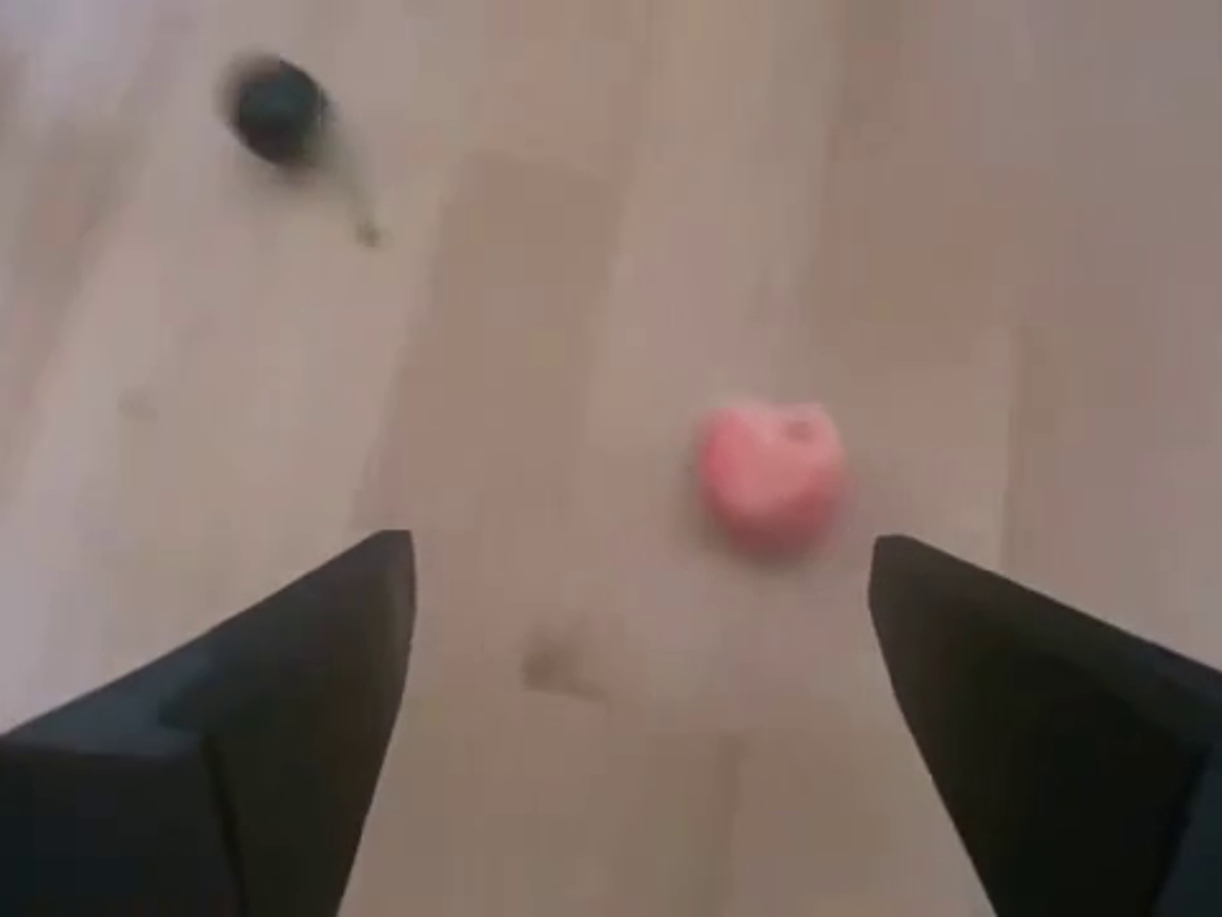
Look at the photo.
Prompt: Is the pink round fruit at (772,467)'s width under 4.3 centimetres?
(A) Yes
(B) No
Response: A

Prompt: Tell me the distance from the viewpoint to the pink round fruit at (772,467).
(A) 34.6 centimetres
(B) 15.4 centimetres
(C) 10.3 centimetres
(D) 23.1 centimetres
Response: B

